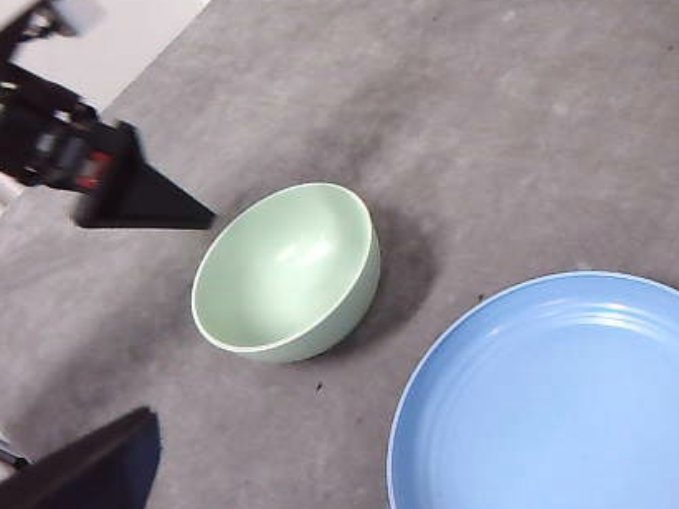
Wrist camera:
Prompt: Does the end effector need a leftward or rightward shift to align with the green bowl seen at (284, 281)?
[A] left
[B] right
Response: A

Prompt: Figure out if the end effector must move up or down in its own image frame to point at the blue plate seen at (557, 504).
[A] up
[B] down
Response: B

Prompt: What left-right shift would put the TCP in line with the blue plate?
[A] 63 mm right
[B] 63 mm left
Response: A

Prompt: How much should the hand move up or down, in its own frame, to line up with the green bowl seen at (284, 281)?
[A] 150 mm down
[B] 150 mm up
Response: A

